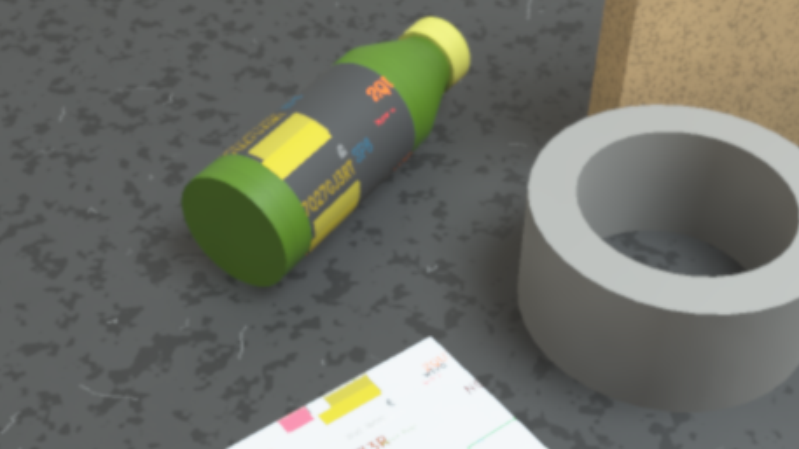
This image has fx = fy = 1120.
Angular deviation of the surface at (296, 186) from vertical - 46 deg
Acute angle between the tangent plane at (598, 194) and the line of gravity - 0 deg
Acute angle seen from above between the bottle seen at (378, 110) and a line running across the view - 57 deg
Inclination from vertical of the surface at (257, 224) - 0 deg
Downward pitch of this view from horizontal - 42 deg
